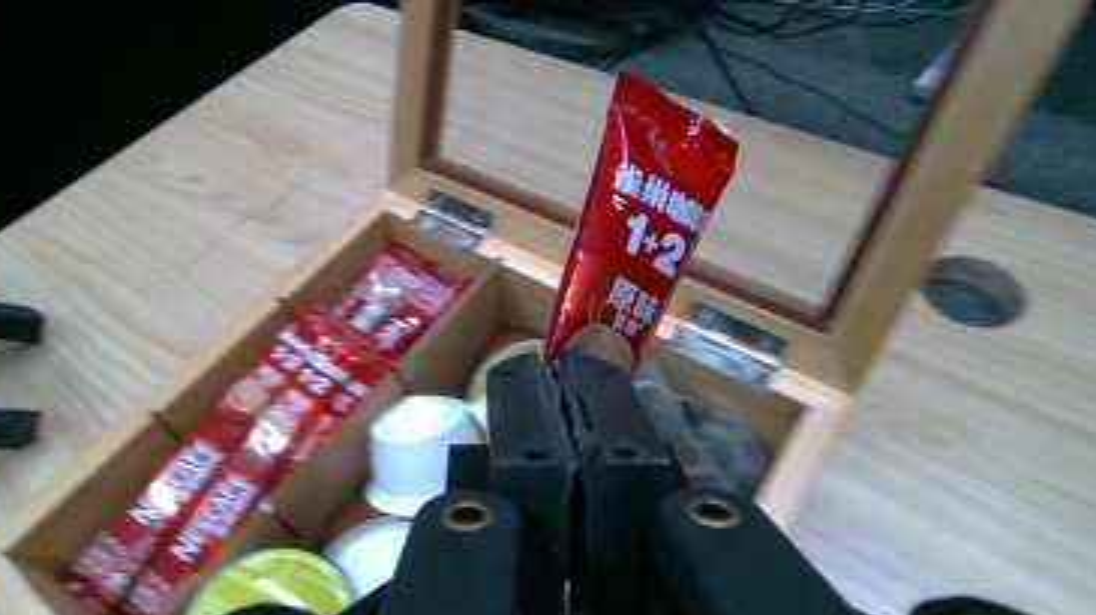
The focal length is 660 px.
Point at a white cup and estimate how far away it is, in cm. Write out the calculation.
Location: (424, 424)
Opposite edges: (373, 501), (451, 399)
Size in the image = √((451 − 373)² + (501 − 399)²) = 128 px
Real size ≈ 4.9 cm
Depth = focal length × real size / size in the image = 660 × 4.9 / 128 = 25.3 cm
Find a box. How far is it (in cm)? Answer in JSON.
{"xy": [791, 349], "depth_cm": 23.7}
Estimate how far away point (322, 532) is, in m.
0.260
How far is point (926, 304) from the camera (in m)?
0.337
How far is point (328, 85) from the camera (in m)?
0.519
